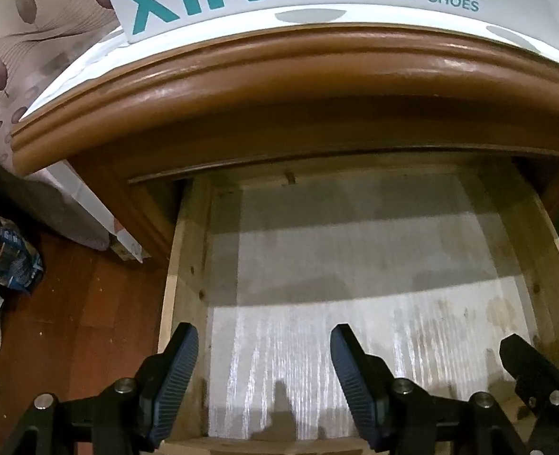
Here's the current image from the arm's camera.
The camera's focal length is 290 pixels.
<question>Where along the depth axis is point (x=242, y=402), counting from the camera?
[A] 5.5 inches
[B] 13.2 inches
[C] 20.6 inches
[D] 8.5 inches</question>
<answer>[D] 8.5 inches</answer>
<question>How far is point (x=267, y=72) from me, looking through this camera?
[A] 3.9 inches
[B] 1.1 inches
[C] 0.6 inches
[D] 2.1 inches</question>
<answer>[A] 3.9 inches</answer>
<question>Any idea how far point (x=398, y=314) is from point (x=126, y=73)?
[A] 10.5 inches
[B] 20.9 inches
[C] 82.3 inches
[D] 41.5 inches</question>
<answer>[A] 10.5 inches</answer>
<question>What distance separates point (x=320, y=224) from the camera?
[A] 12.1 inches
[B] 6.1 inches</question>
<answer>[A] 12.1 inches</answer>
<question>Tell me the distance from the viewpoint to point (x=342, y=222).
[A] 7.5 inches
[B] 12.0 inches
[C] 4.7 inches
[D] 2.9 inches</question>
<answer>[B] 12.0 inches</answer>
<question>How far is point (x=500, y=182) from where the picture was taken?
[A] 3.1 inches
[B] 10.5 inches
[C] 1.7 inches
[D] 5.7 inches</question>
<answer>[B] 10.5 inches</answer>
